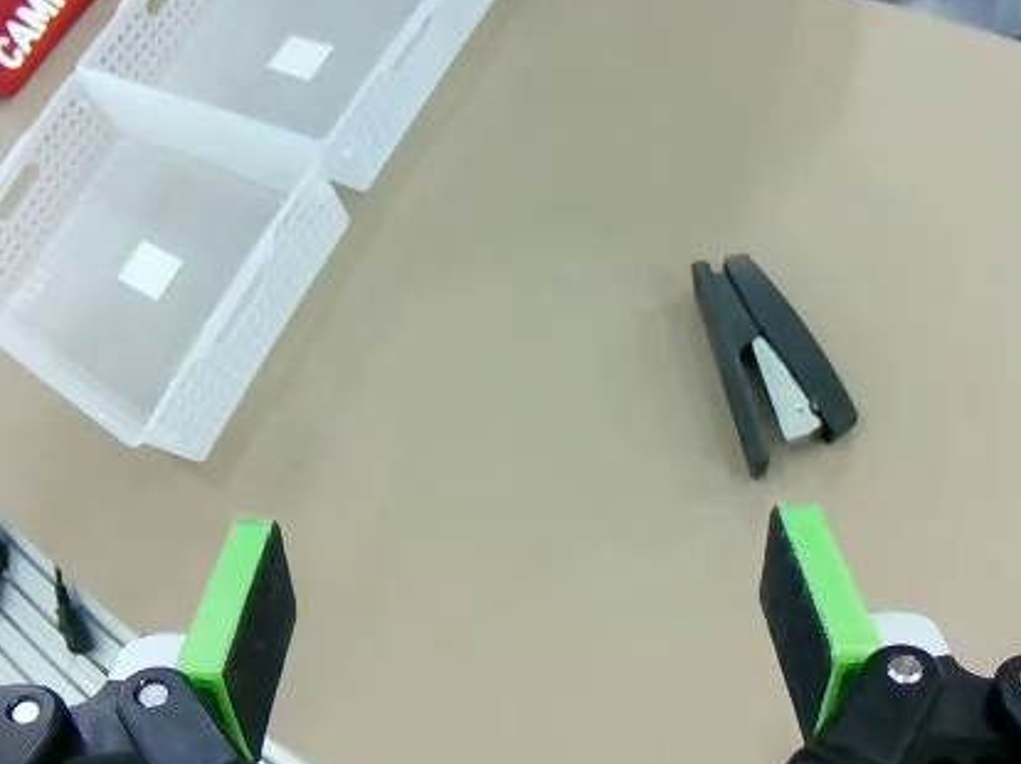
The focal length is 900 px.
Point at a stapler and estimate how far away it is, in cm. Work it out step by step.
Location: (773, 363)
Edge pixels: (721, 371), (815, 340)
Size in the image = √((815 − 721)² + (371 − 340)²) = 99 px
Real size ≈ 5.3 cm
Distance = focal length × real size ÷ size in the image = 900 × 5.3 ÷ 99 = 48.2 cm
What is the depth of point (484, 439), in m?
0.507
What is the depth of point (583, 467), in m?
0.485
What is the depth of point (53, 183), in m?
0.671
